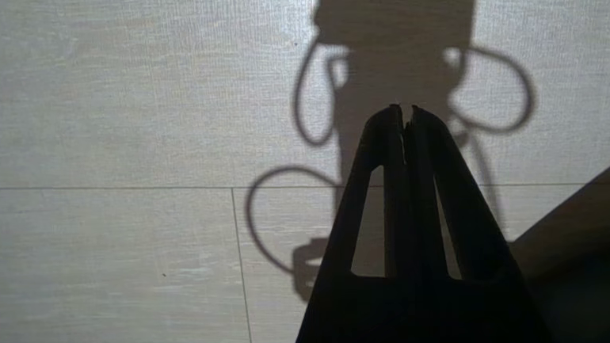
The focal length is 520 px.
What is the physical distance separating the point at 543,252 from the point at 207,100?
1.145 ft

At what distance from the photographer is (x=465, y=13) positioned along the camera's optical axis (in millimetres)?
409

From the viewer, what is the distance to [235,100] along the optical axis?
18.24 inches

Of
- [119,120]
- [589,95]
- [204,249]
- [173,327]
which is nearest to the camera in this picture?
[589,95]

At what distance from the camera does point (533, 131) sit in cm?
44.0

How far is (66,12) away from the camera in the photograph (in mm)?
452

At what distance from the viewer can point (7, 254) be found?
56.4 cm

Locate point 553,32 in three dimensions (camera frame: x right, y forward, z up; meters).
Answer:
(0.208, 0.406, 0.117)

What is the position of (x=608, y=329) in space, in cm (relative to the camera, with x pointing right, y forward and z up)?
(19.9, 32.2, -10.4)

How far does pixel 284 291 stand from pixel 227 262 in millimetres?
64

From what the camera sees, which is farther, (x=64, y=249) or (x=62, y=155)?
(x=64, y=249)

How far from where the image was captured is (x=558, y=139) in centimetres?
44.1

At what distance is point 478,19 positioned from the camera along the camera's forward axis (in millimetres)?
410

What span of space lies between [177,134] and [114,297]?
0.673ft

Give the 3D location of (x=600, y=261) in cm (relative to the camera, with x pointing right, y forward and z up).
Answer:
(28.6, 47.3, -8.8)

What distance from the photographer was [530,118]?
43.6 cm

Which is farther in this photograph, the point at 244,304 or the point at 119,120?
the point at 244,304

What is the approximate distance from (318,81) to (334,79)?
1.4 cm

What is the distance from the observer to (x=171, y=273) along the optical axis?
54.8cm

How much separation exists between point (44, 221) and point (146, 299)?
5.02 inches

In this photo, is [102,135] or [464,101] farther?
[102,135]

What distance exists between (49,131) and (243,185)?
185 millimetres

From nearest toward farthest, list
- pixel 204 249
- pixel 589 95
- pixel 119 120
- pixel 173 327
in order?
pixel 589 95, pixel 119 120, pixel 204 249, pixel 173 327
